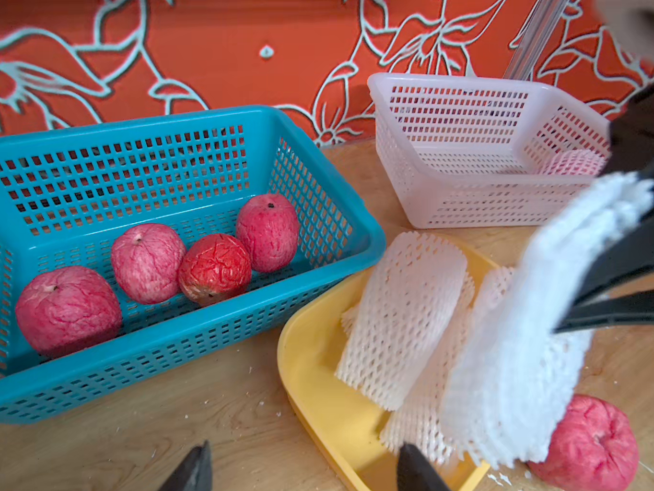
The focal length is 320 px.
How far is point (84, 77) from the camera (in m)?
0.367
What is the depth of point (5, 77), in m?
0.335
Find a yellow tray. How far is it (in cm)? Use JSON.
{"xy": [316, 377], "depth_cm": 30.0}
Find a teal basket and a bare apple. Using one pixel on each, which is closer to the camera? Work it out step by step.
Teal basket: at (117, 133), depth ≈ 33.6 cm
Bare apple: at (595, 448), depth ≈ 22.8 cm
Comparison: 22.8 < 33.6
Closer to the camera: bare apple
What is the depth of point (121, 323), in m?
0.294
